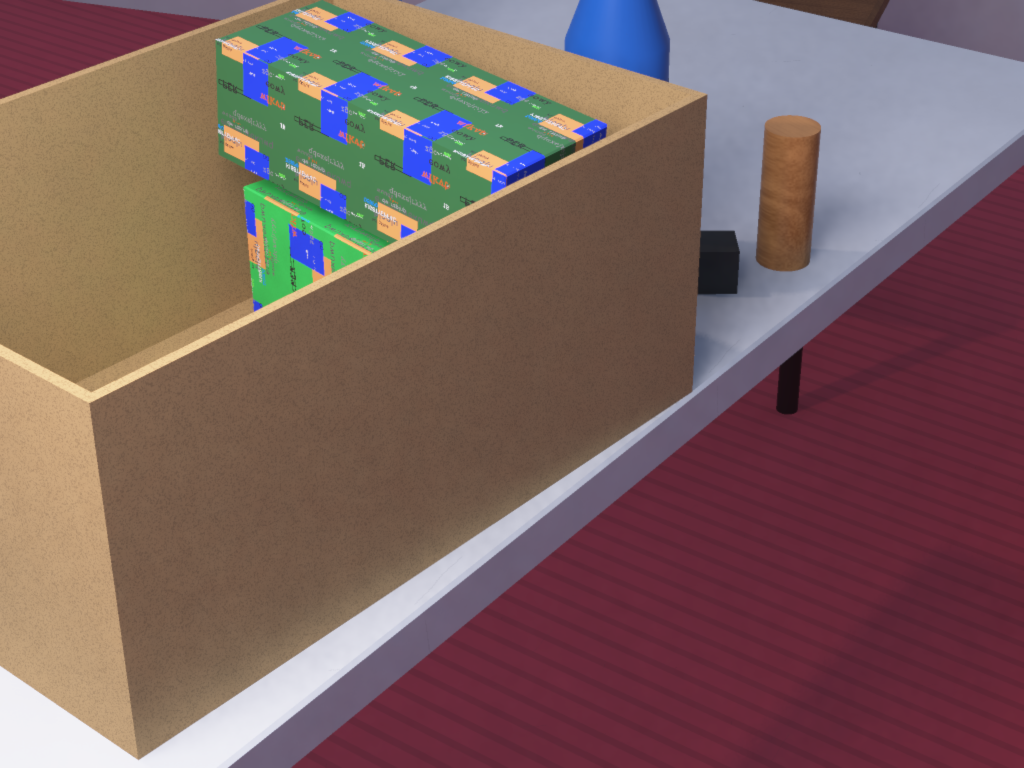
[request] Now find how far the box at (380, 120) is from pixel (477, 15). [cm] Just the number.
[reply] 62.2
[request] Now find how far the block at (718, 262) is from the cylinder at (787, 192). [cm] Just the number.
[reply] 5.9
[request] Now find how far pixel (659, 122) is from pixel (338, 408). [cm] Just the number.
[reply] 22.6
